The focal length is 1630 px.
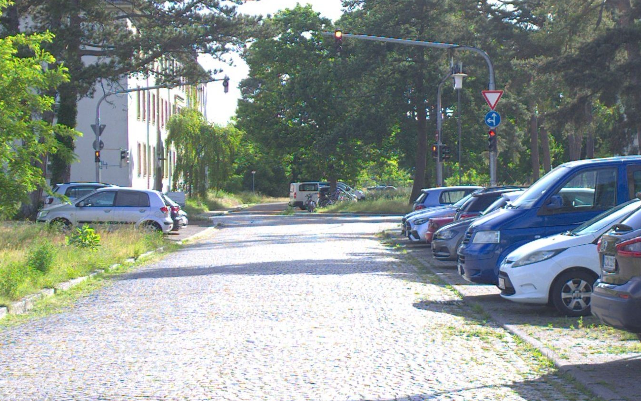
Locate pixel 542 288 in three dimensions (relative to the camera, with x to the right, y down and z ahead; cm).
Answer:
(270, 106, 1981)

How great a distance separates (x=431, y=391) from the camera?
12149 millimetres

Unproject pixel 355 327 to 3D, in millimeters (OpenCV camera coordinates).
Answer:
(384, 1395, 18019)

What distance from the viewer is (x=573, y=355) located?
1499 cm

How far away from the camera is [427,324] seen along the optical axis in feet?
60.6

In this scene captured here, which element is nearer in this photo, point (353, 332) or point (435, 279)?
point (353, 332)

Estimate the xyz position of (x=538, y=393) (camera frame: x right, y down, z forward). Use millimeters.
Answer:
(1681, 1476, 12557)

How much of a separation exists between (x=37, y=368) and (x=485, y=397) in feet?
13.9

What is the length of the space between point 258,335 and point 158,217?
94.9ft

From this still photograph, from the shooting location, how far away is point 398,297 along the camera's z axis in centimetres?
2278

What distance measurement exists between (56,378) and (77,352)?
2047 mm

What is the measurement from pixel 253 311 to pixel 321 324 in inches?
62.8

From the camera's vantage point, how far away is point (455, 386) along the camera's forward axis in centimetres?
1249

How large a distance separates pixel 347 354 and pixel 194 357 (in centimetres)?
137

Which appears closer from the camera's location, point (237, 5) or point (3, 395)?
point (3, 395)

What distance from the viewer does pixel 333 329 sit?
17535mm

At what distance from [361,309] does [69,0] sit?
43354mm

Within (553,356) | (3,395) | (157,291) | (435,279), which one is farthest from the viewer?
(435,279)

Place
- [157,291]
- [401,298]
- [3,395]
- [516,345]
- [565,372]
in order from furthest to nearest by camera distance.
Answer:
[157,291] → [401,298] → [516,345] → [565,372] → [3,395]

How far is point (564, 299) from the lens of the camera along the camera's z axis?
19866mm

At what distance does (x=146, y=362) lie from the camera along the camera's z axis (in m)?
14.1

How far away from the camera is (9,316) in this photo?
20096 millimetres

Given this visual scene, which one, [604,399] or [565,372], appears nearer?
[604,399]
